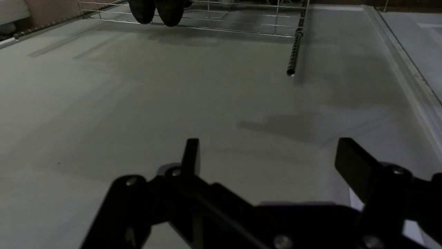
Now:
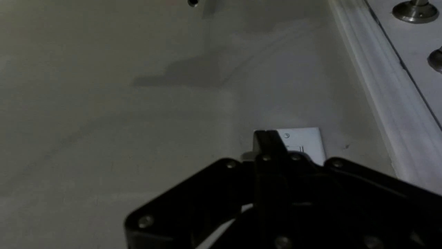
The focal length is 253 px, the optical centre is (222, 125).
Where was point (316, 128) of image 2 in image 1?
hidden
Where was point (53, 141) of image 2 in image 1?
[175, 154]
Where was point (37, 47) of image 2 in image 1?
[156, 80]
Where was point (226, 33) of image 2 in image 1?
[316, 102]
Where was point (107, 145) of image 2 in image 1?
[220, 168]
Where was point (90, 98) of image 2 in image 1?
[204, 128]
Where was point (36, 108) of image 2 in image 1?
[160, 126]
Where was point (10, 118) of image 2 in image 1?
[139, 129]
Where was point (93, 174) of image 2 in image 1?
hidden
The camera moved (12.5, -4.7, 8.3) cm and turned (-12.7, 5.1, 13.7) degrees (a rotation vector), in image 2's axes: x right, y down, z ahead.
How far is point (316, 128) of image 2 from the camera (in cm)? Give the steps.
In image 1: hidden, so can't triangulate
Depth ~ 31.4 cm
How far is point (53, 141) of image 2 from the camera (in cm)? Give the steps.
In image 1: (175, 154)
Lens distortion: small
With the camera's turn undone = (175, 154) rotated by (12.7, -5.1, -13.7) degrees = (153, 111)
Shift in x = 153 - 53 = 100 px
Pixels from centre = 153 - 222 = -69 px
Depth = (focal length * move right - pixels from centre * move ahead) / shift = (253 * 12.5 - (-69) * 8.3) / 100 = (3162.5 - (-572.7)) / 100 = 3735.2 / 100 = 37.4 cm
